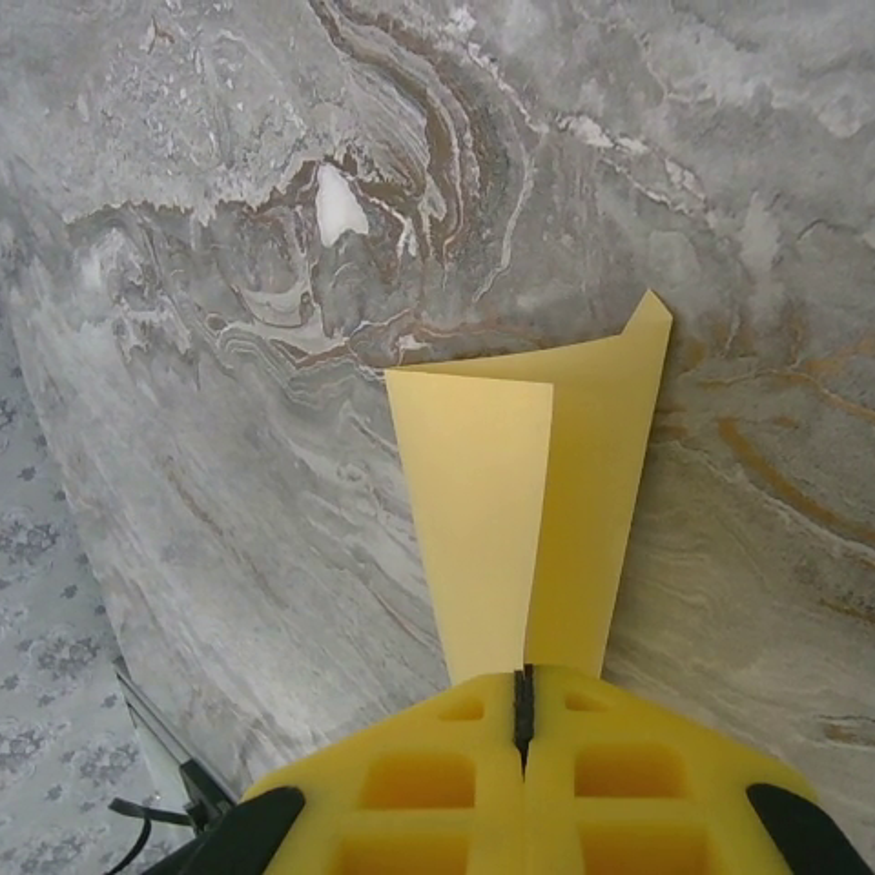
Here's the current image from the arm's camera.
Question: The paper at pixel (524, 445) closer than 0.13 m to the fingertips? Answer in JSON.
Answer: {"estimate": true}

